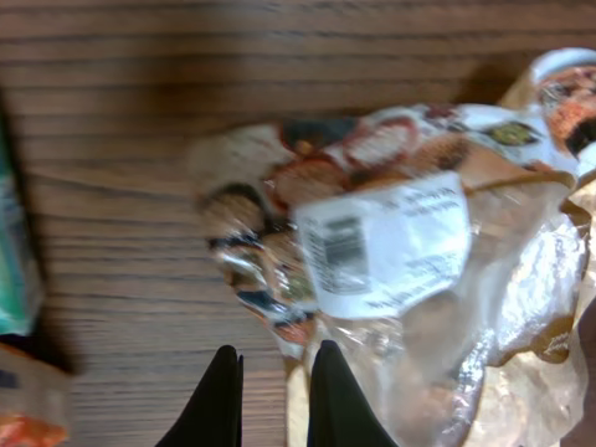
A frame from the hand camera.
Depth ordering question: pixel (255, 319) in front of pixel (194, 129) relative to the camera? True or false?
false

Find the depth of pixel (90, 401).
The depth is 15.6 centimeters.

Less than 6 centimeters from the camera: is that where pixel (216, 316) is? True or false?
false

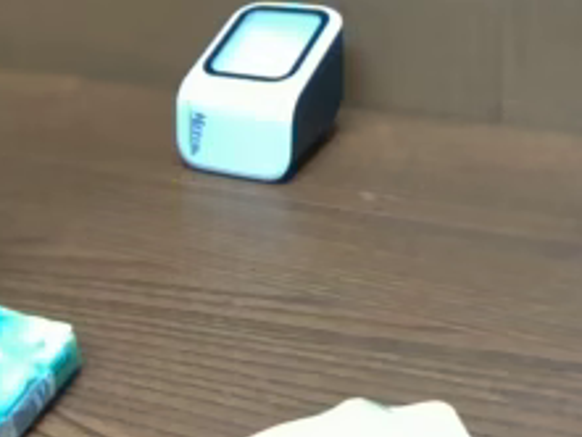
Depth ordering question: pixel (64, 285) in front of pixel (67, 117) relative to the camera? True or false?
true

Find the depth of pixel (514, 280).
The depth is 45.8 centimeters.

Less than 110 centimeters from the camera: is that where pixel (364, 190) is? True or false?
true

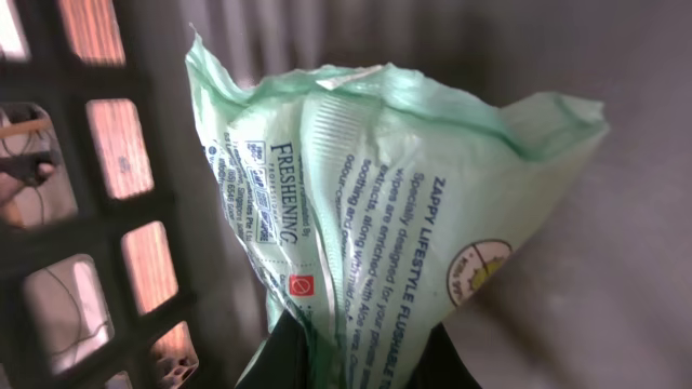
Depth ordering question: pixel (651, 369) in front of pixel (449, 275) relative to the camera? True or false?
false

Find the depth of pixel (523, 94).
The depth is 9.1 centimeters.

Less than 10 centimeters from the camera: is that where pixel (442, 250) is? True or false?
true

